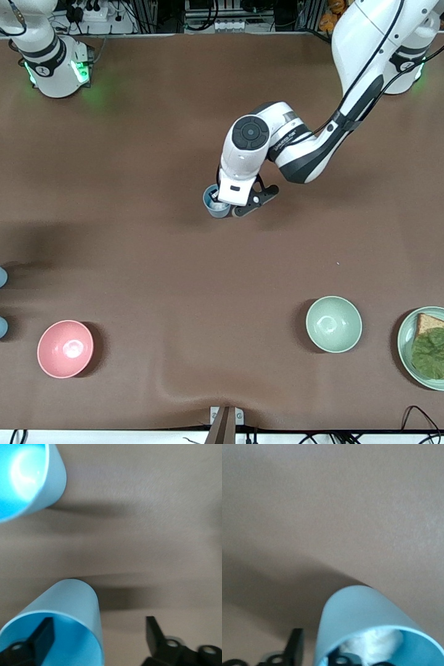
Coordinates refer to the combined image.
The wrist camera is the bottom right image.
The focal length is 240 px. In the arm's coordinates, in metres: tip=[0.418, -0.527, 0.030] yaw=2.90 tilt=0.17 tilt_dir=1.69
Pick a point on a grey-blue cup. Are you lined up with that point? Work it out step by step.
Grey-blue cup: at (360, 610)
Spot straight below the gripper: (315, 651)
Error right in the image ≈ 0.028 m
Error up in the image ≈ 0.038 m
Image right, in the arm's axes = (cos(yaw), sin(yaw)) = (cos(2.90), sin(2.90)) = (-0.971, 0.239)
Image up, in the arm's axes = (-sin(yaw), cos(yaw)) = (-0.239, -0.971)
Move = error right × image right + error up × image up = 0.028 × (-0.971, 0.239) + 0.038 × (-0.239, -0.971) = (-0.036, -0.030) m
Target = tip + move = (0.418, -0.527) + (-0.036, -0.030) = (0.382, -0.557) m
Length of the move = √((-0.036)² + (-0.030)²) = 0.047 m
Lined up (within 0.02 m)? 0.047 ≥ 0.02, so no
